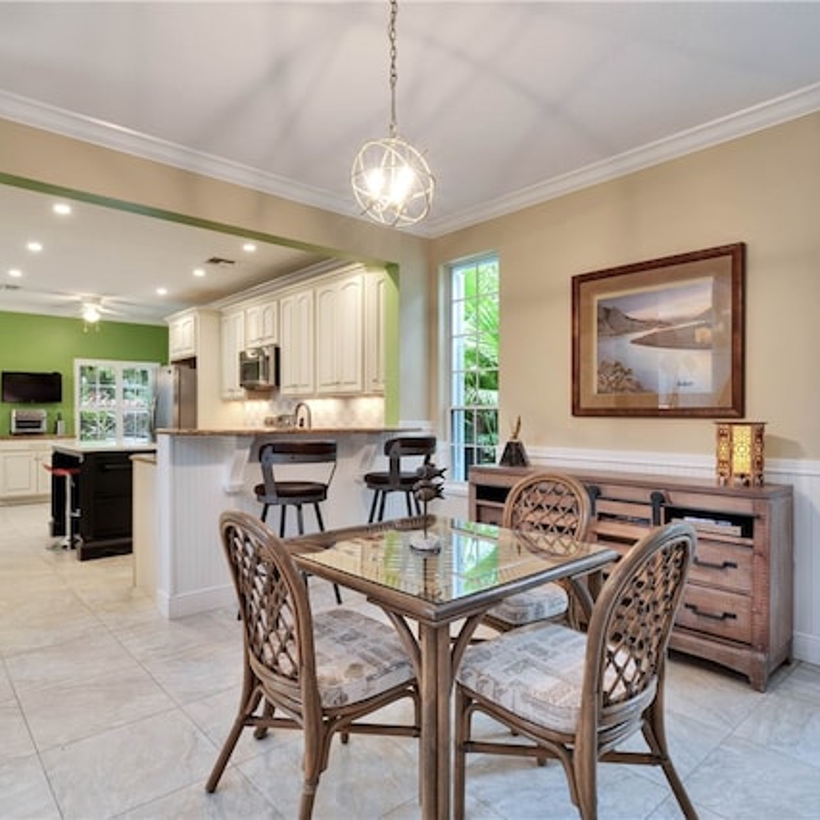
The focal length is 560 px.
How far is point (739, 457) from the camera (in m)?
2.68
